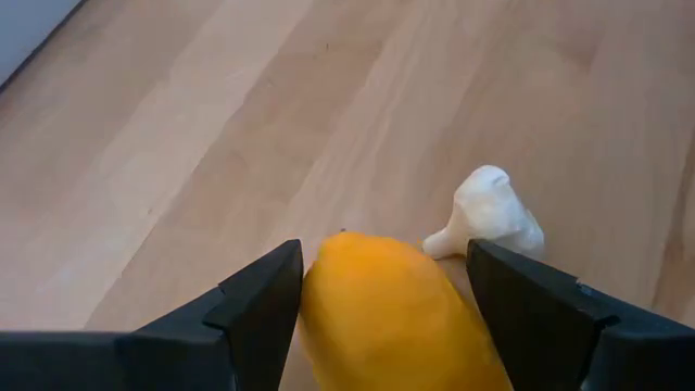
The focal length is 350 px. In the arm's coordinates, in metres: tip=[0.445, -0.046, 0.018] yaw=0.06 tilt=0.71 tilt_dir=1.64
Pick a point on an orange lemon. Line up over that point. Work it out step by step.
Orange lemon: pixel (396, 315)
Going straight down, the gripper lands at: (382, 260)
Error right in the image ≈ 0.002 m
Error up in the image ≈ -0.017 m
Image right, in the arm's axes = (cos(yaw), sin(yaw)) = (cos(0.06), sin(0.06)) = (0.998, 0.060)
Image up, in the arm's axes = (-sin(yaw), cos(yaw)) = (-0.060, 0.998)
Move = error right × image right + error up × image up = 0.002 × (0.998, 0.060) + (-0.017) × (-0.060, 0.998) = (0.003, -0.017) m
Goal = tip + move = (0.445, -0.046) + (0.003, -0.017) = (0.448, -0.063) m
Distance to move = √(0.003² + (-0.017)²) = 0.017 m
Lined up to begin with (within 0.02 m)? 0.017 < 0.02, so yes
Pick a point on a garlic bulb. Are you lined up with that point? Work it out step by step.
Garlic bulb: pixel (490, 213)
Going straight down, the gripper lands at: (382, 260)
Error right in the image ≈ 0.034 m
Error up in the image ≈ 0.014 m
Image right, in the arm's axes = (cos(yaw), sin(yaw)) = (cos(0.06), sin(0.06)) = (0.998, 0.060)
Image up, in the arm's axes = (-sin(yaw), cos(yaw)) = (-0.060, 0.998)
Move = error right × image right + error up × image up = 0.034 × (0.998, 0.060) + 0.014 × (-0.060, 0.998) = (0.033, 0.016) m
Goal = tip + move = (0.445, -0.046) + (0.033, 0.016) = (0.478, -0.030) m
Distance to move = √(0.033² + 0.016²) = 0.037 m
Lined up (within 0.02 m)? 0.037 ≥ 0.02, so no
